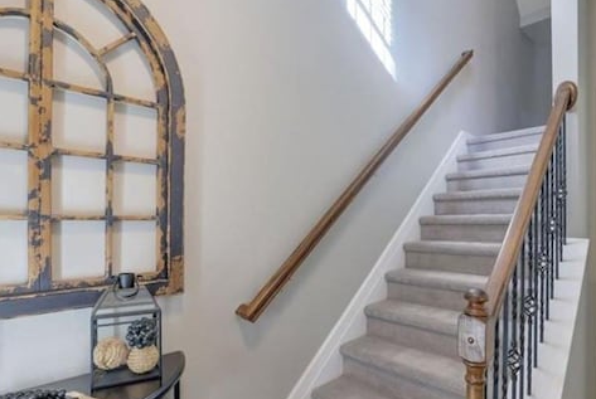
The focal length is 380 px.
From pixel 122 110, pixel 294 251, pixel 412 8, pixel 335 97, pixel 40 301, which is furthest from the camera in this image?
pixel 412 8

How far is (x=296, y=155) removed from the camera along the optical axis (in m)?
1.95

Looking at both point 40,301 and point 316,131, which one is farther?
point 316,131

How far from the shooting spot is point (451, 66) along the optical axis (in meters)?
3.16

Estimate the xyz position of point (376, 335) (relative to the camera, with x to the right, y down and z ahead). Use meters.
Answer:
(0.46, 0.81, 2.18)

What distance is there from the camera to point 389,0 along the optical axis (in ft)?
8.64

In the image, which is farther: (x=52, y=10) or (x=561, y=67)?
(x=561, y=67)

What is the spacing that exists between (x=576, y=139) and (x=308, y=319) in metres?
1.91

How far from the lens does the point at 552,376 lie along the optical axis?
5.13 feet

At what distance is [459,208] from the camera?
2735mm

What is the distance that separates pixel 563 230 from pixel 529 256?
2.46 ft

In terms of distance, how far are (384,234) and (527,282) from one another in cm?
95

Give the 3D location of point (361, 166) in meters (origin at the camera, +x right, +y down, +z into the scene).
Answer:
(0.39, -0.19, 2.30)

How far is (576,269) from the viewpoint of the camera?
191 cm

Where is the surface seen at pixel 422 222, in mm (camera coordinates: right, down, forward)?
(906, 168, 2701)

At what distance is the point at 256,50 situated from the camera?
1.80 metres

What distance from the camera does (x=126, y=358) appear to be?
4.03 ft

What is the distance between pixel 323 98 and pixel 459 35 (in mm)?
1911

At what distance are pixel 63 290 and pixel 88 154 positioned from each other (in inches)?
17.3

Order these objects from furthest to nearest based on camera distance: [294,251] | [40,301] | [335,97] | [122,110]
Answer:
[335,97], [294,251], [122,110], [40,301]

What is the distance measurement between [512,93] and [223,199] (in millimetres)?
3681

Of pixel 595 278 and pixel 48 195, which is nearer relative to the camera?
pixel 48 195

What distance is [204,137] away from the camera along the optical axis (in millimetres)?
1599
